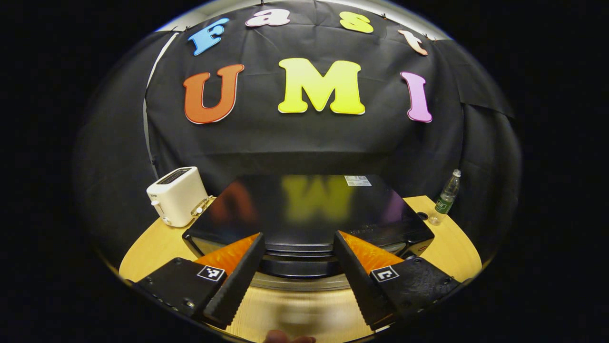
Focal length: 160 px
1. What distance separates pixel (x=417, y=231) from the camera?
Pixel (x=417, y=231) lies at roughly 4.8 inches from the camera.
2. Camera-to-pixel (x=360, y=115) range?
The distance between the lens and pixel (x=360, y=115) is 19.4 inches.
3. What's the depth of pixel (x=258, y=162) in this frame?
Seen from the camera, pixel (x=258, y=162) lies at a depth of 21.4 inches.
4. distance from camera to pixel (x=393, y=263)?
Pixel (x=393, y=263) sits 2.9 inches from the camera.
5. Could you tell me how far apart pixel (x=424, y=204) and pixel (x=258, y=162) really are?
Going straight from pixel (x=424, y=204) to pixel (x=258, y=162) covers 25.0 inches.
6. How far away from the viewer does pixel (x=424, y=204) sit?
From where the picture was taken, pixel (x=424, y=204) is about 15.9 inches away.
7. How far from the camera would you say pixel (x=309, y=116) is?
The camera is separated from pixel (x=309, y=116) by 19.5 inches.
